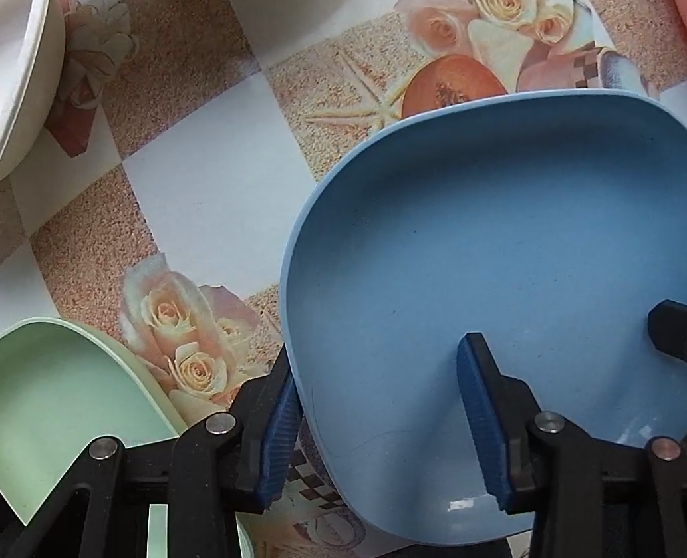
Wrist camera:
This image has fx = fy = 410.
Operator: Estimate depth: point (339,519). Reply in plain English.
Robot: In camera coordinates, point (339,519) has a depth of 17.0 centimetres.
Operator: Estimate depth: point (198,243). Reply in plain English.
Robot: In camera coordinates, point (198,243) has a depth of 14.4 centimetres.
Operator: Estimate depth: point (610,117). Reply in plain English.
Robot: In camera coordinates, point (610,117) has a depth of 9.6 centimetres.
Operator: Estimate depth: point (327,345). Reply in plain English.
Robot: In camera coordinates, point (327,345) has a depth of 11.6 centimetres.
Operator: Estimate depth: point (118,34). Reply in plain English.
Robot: In camera coordinates, point (118,34) has a depth of 13.1 centimetres.
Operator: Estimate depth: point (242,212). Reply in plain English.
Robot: In camera coordinates, point (242,212) has a depth of 14.1 centimetres.
